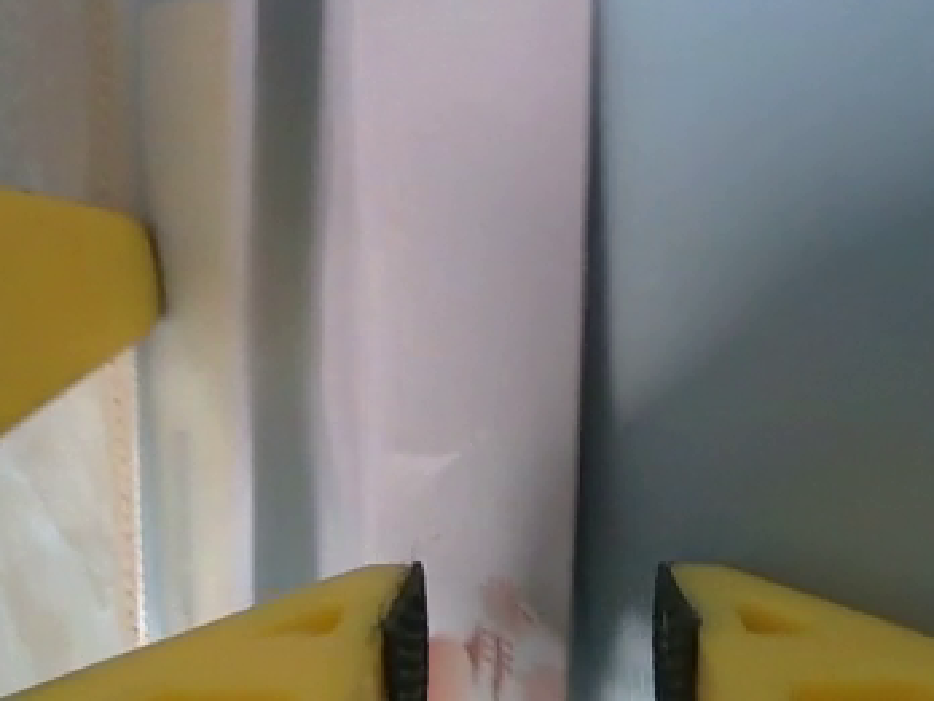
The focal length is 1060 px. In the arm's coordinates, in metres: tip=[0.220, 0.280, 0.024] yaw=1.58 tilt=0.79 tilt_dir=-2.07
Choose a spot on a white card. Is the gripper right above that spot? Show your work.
White card: pixel (471, 235)
Spot straight below the gripper: (628, 571)
Offset right in the picture ≈ -0.019 m
Offset up in the picture ≈ 0.032 m
Picture right, in the arm's axes = (cos(yaw), sin(yaw)) = (cos(1.58), sin(1.58)) = (-0.009, 1.000)
Picture up, in the arm's axes = (-sin(yaw), cos(yaw)) = (-1.000, -0.009)
Move = offset right × picture right + offset up × picture up = -0.019 × (-0.009, 1.000) + 0.032 × (-1.000, -0.009) = (-0.032, -0.019) m
Goal = tip + move = (0.220, 0.280) + (-0.032, -0.019) = (0.188, 0.261) m
Distance to move = √((-0.032)² + (-0.019)²) = 0.037 m
Lined up (within 0.02 m)? 0.037 ≥ 0.02, so no
